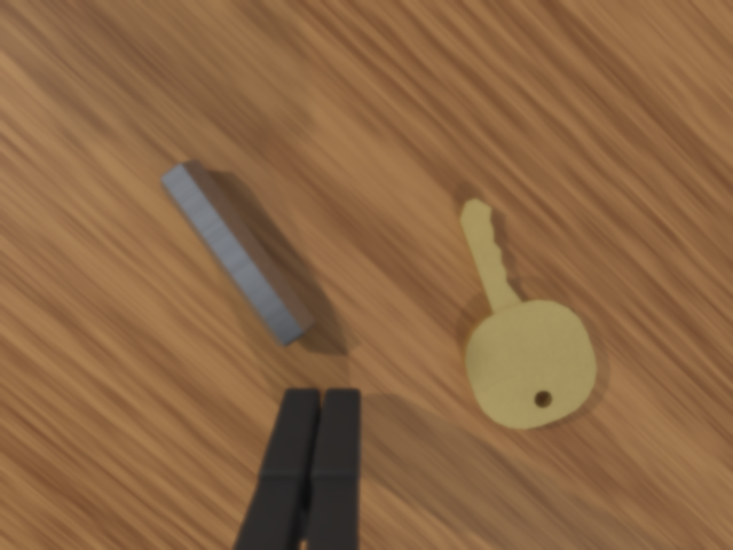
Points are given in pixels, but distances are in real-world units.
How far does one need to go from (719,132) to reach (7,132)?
15.0 centimetres

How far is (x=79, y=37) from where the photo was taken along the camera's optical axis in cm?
9.5

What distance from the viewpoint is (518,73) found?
0.097 metres

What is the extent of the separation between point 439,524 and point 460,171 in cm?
8.0

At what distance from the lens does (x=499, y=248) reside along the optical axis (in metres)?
0.101

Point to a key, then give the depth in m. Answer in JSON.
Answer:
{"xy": [520, 342], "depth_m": 0.100}

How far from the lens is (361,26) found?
96mm

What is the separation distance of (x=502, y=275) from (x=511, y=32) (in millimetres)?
50

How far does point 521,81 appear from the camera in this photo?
0.319ft

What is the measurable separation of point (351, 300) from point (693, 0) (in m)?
0.095

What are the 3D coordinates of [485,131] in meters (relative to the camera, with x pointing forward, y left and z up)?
(0.098, -0.025, 0.030)

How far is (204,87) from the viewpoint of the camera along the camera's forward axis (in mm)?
96

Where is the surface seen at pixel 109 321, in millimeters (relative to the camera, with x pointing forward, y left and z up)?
(101, 56, -10)

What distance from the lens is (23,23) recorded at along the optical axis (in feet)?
0.311

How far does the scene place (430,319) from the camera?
0.102 m
